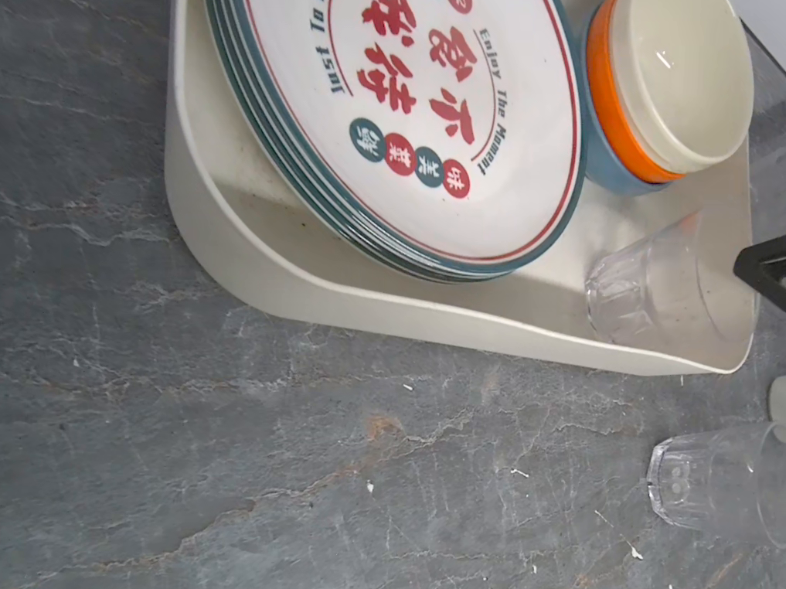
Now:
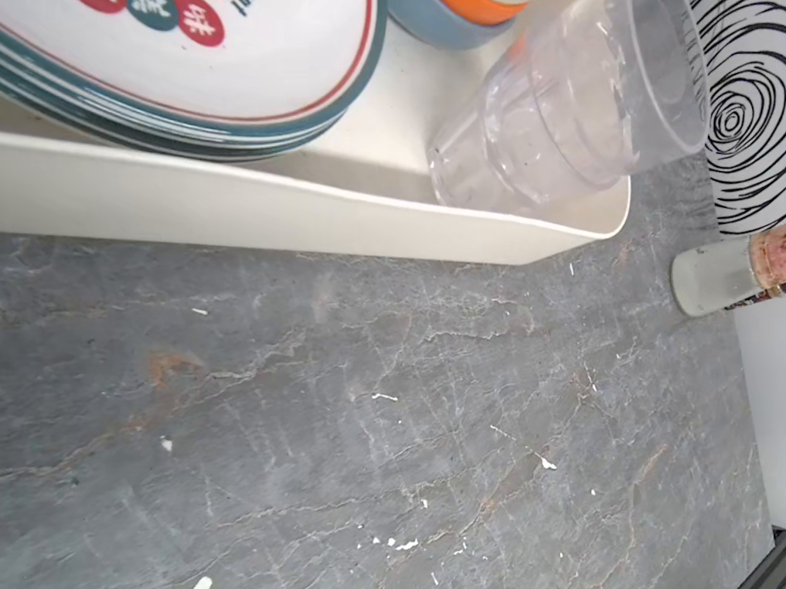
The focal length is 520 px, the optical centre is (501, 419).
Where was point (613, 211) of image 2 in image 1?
[733, 356]
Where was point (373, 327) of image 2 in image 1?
[520, 413]
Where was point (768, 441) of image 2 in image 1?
out of view
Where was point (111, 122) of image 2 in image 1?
[397, 258]
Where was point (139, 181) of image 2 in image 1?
[426, 316]
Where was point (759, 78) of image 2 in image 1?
out of view
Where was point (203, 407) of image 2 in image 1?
[396, 462]
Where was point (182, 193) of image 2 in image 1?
[443, 321]
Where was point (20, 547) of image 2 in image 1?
[271, 548]
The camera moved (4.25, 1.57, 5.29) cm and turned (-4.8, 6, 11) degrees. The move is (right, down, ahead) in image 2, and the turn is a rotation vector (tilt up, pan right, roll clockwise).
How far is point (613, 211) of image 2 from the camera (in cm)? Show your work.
Same point in image 1: (733, 356)
Lens distortion: small, but non-square pixels can throw off triangulation
Depth by eye ≈ 32.6 cm
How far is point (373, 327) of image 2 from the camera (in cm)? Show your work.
Same point in image 1: (520, 413)
Lens distortion: small
With the camera's turn undone = (520, 413) rotated by (4.8, -6, -11) degrees = (460, 371)
Shift in x = 460 − 373 = 87 px
Pixels from centre = 460 − 501 = -41 px
Depth = (focal length × move right − pixels from centre × move ahead) ÷ shift = (520 × 4.25 − (-41) × 5.29) ÷ 87 = (2210 − (-216.89)) ÷ 87 = 2426.89 ÷ 87 = 27.9 cm
